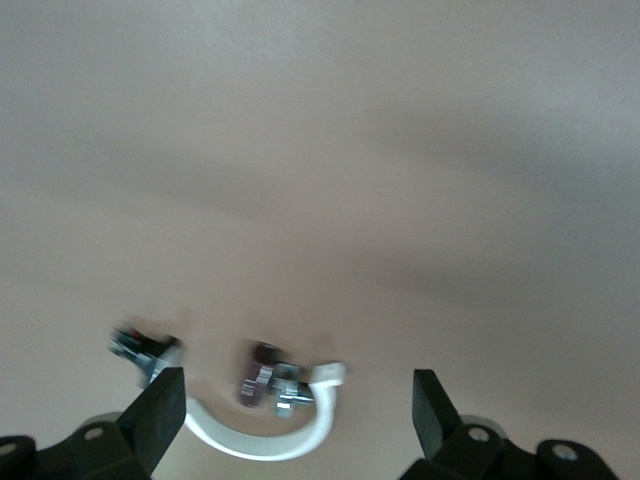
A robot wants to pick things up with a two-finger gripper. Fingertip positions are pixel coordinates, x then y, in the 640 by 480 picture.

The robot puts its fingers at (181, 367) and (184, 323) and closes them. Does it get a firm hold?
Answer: No

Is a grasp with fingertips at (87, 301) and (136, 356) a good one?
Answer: No

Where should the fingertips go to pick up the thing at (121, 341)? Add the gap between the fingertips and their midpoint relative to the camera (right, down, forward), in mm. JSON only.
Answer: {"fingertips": [[111, 328], [177, 369]], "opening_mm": 78, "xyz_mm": [-182, 107, 394]}

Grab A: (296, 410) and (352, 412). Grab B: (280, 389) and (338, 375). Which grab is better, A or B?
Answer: A

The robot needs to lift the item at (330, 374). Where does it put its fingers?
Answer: [[286, 421], [305, 455]]

